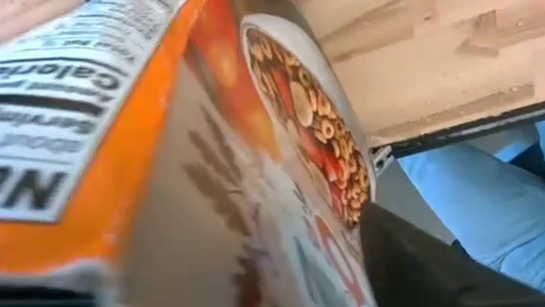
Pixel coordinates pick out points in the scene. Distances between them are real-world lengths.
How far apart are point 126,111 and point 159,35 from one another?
0.117 feet

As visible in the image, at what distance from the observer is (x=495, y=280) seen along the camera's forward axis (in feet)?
0.20

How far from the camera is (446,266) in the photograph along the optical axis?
68mm

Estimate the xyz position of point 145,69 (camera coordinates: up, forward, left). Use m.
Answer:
(0.020, 0.090, 0.031)

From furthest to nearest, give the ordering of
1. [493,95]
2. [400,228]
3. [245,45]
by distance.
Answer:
[493,95], [245,45], [400,228]

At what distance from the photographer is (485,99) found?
1.076ft

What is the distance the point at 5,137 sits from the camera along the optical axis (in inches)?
2.49

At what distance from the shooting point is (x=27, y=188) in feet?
0.19

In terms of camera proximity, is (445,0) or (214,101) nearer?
(214,101)

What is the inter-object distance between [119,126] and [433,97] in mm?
317

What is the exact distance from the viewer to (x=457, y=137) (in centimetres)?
35.7

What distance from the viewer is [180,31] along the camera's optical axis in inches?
4.38

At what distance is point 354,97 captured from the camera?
0.34 metres

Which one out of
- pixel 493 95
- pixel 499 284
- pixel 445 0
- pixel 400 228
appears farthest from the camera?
pixel 493 95

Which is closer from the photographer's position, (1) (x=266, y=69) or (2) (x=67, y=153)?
(2) (x=67, y=153)

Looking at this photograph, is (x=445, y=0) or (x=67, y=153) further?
(x=445, y=0)

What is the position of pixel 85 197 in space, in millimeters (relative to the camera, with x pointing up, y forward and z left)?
(-7, 61, 31)

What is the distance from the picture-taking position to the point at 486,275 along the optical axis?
64 mm

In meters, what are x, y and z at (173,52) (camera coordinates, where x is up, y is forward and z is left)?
(0.028, 0.102, 0.027)

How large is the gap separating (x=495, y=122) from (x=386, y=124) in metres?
0.10

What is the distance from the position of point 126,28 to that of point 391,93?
0.28 m

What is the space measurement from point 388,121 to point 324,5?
0.420ft
